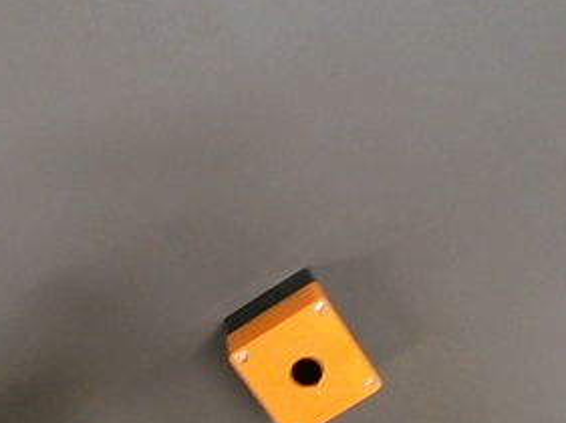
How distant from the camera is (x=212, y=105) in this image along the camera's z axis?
51.4cm

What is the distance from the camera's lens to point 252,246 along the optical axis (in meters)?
0.542

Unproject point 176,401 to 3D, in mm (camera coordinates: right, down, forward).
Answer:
(-79, 141, 566)

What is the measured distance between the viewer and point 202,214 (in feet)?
1.745

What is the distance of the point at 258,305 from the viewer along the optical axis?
1.808 feet

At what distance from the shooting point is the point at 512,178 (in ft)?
1.814

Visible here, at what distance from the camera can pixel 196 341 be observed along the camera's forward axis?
555 mm

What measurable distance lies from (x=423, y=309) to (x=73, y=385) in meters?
0.261

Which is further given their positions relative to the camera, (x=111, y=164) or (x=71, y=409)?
(x=71, y=409)

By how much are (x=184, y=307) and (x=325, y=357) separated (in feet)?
0.362

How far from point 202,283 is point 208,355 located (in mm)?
56

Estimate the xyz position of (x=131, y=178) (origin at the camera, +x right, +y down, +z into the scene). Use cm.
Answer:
(-10.2, -2.2, 52.0)

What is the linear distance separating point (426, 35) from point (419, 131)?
0.063 meters

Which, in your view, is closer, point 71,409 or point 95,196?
point 95,196

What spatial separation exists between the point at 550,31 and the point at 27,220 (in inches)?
14.57

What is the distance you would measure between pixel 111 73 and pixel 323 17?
5.52 inches

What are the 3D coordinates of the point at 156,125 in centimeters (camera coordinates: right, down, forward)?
(-8.4, -5.6, 51.3)

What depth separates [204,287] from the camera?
1.789 feet

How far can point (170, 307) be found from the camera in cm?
54.6

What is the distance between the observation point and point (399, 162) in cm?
54.0
